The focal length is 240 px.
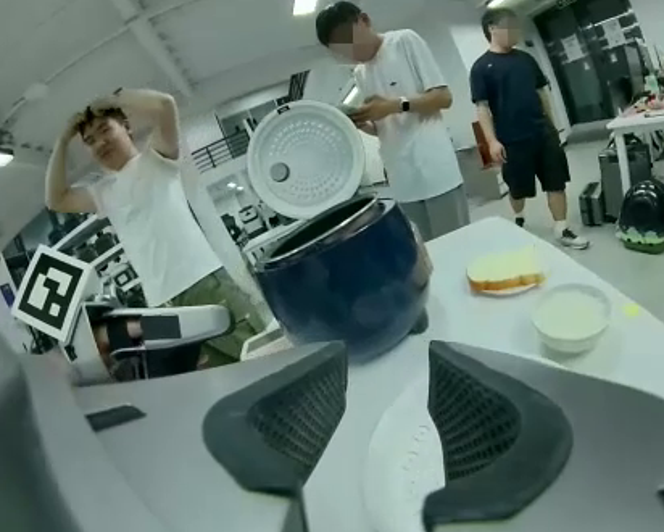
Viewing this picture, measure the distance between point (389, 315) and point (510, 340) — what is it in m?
0.174

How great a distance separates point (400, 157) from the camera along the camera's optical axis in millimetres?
877

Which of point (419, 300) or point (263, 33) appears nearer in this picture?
point (419, 300)

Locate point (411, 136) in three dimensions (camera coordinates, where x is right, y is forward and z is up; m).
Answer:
(0.294, 0.810, 0.498)

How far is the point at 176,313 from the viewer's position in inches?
7.52

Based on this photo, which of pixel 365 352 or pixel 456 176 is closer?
pixel 365 352

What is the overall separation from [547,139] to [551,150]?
8.2 cm

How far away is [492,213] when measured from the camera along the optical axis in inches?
85.27

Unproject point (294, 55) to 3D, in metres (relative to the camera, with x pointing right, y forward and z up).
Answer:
(-0.656, 2.570, 2.740)

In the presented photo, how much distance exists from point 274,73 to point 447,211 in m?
3.117

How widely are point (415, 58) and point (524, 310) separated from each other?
36.44 inches

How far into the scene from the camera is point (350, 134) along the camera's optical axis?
0.484 m

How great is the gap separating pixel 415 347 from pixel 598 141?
481.8cm

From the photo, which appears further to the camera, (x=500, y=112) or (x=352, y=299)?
(x=500, y=112)

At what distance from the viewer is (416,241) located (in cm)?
36.7

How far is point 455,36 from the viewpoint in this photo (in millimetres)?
1973

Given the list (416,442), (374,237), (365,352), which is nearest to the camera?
(416,442)

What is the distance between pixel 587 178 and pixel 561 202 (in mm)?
1374

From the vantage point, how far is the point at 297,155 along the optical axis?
521mm

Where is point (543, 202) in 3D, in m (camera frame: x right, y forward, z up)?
(2.088, 1.776, 0.571)

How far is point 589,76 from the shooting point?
175.0 centimetres

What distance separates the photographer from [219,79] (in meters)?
2.508

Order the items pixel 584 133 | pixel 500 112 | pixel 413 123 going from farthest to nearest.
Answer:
pixel 584 133, pixel 500 112, pixel 413 123
